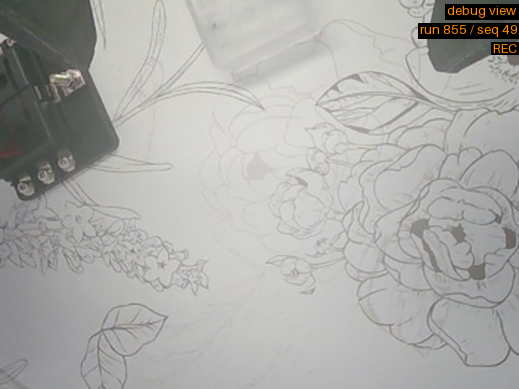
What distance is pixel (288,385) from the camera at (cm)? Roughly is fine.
28 centimetres
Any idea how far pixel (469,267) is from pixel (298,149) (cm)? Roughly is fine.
9 centimetres
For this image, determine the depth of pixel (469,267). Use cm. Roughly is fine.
24 centimetres
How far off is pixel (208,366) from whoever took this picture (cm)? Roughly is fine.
29 centimetres
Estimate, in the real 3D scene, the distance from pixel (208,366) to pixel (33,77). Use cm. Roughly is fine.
17 centimetres
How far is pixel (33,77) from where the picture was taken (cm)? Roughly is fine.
30 centimetres
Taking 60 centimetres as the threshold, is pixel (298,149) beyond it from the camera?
no
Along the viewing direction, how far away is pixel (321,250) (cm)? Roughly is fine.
26 centimetres
